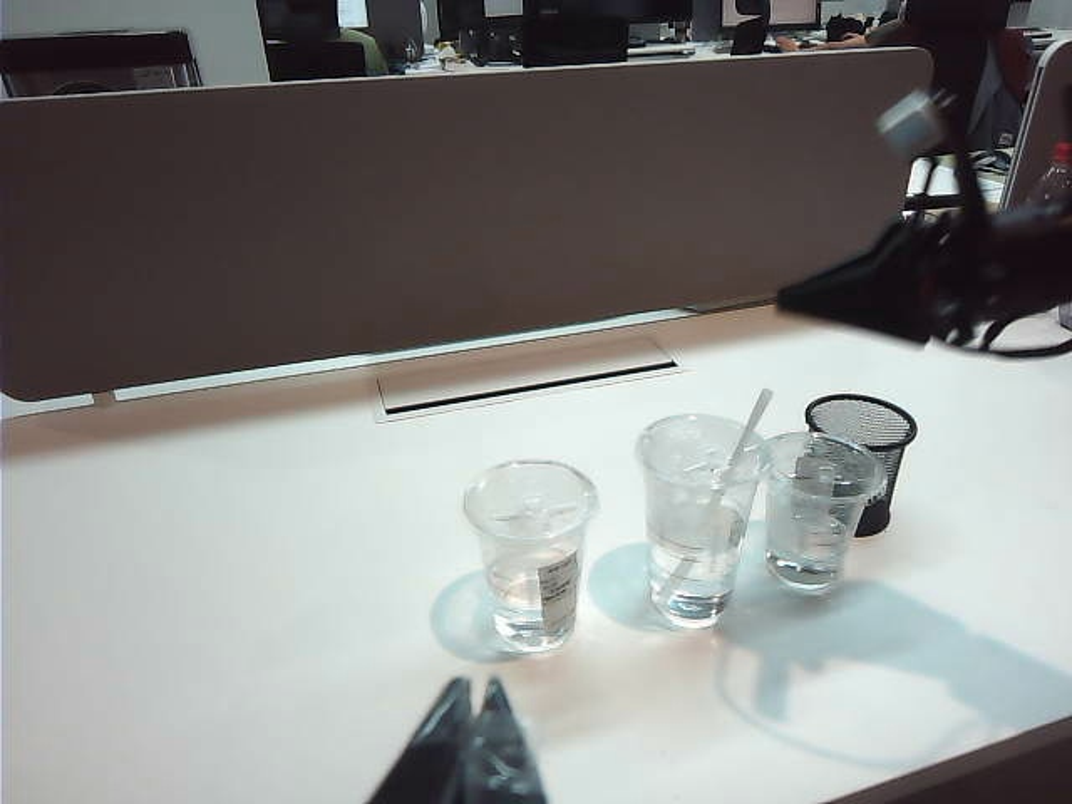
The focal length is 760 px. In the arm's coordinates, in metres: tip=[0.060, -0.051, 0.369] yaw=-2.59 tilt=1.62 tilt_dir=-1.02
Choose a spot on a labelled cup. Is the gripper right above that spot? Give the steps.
Labelled cup: pixel (530, 510)
Where the gripper would land: below the image
Offset right in the image ≈ -0.019 m
Offset up in the image ≈ 0.373 m
Image right, in the arm's axes = (cos(yaw), sin(yaw)) = (cos(-2.59), sin(-2.59)) = (-0.852, -0.524)
Image up, in the arm's axes = (-sin(yaw), cos(yaw)) = (0.524, -0.852)
Move = offset right × image right + offset up × image up = -0.019 × (-0.852, -0.524) + 0.373 × (0.524, -0.852) = (0.212, -0.308) m
Goal = tip + move = (0.060, -0.051) + (0.212, -0.308) = (0.272, -0.359) m
Length of the move = √(0.212² + (-0.308)²) = 0.374 m
Lined up (within 0.02 m)? 0.374 ≥ 0.02, so no
